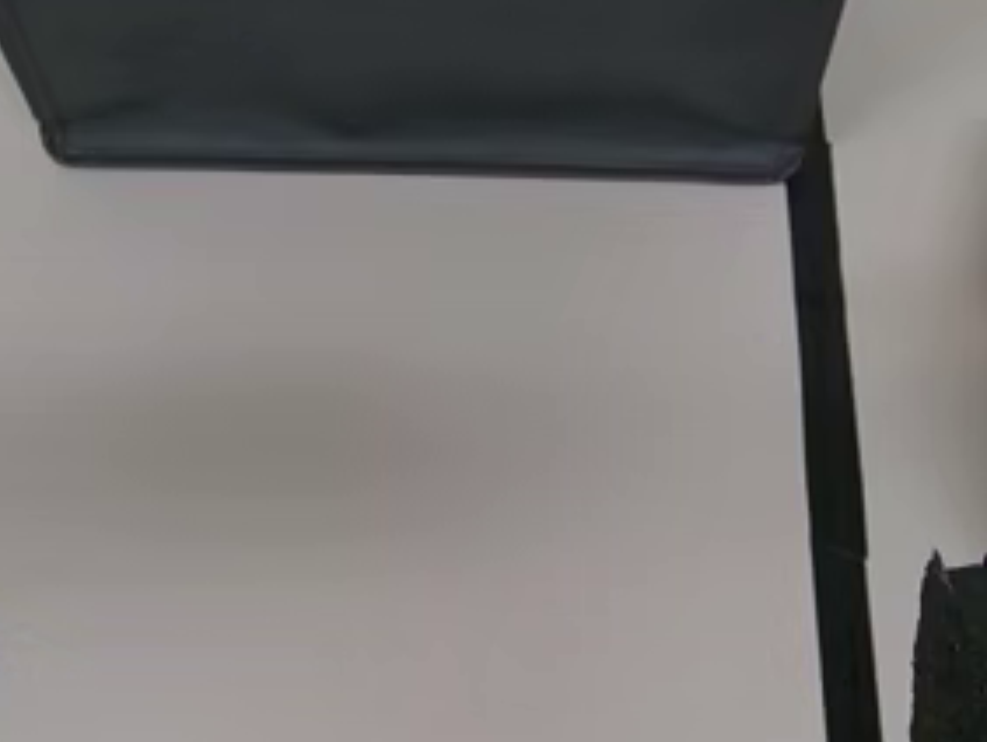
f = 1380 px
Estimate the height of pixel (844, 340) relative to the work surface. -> 0.0cm.
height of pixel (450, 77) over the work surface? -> 4.7cm.
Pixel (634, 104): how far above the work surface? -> 3.7cm.
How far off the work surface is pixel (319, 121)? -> 2.2cm.
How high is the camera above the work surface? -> 43.6cm.
